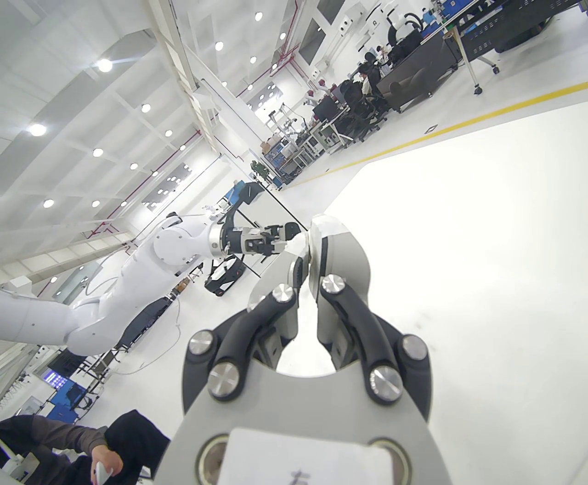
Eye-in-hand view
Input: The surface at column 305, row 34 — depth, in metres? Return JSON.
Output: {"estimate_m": 5.53}
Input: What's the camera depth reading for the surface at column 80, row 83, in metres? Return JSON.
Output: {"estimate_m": 2.66}
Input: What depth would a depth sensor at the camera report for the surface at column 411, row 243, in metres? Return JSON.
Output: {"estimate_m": 0.32}
